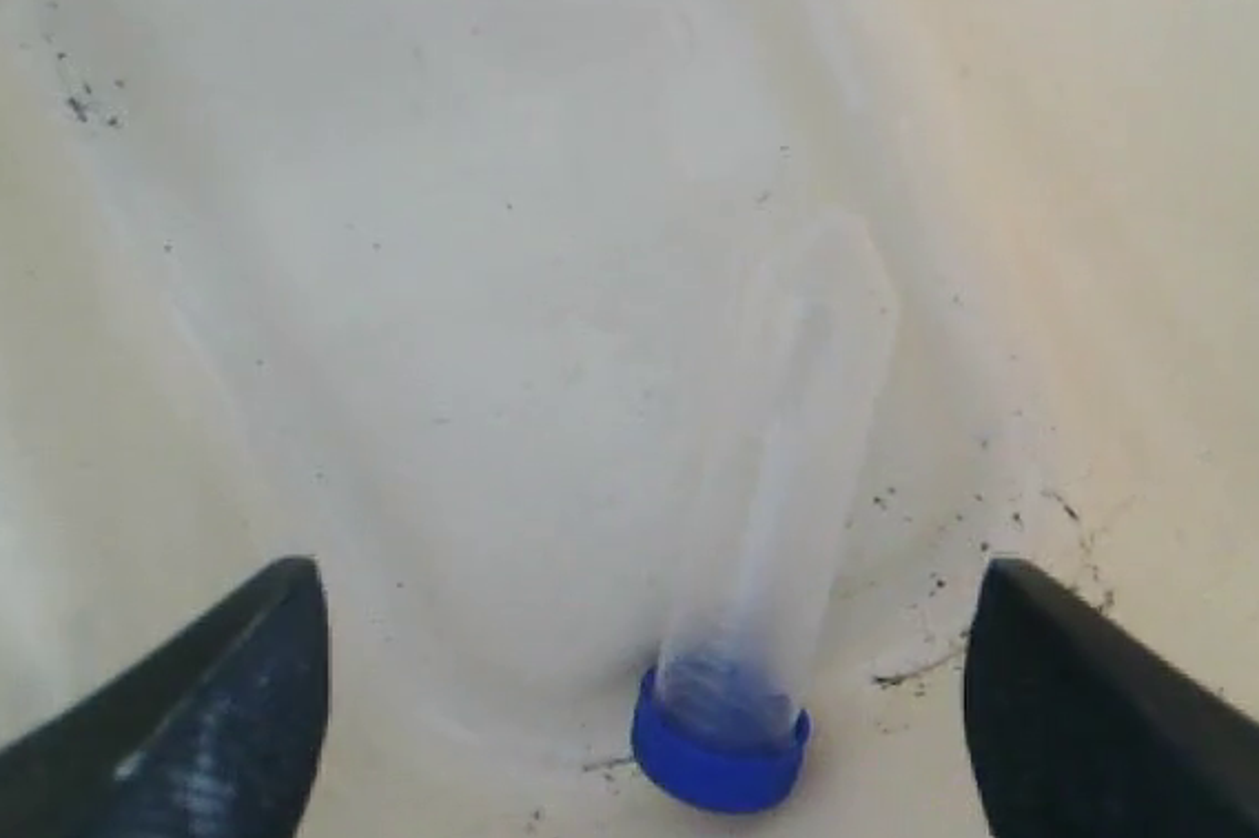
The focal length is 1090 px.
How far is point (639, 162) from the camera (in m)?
0.20
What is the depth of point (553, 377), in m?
0.21
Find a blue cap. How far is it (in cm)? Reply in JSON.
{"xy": [737, 783], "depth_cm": 20.7}
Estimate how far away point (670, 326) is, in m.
0.21
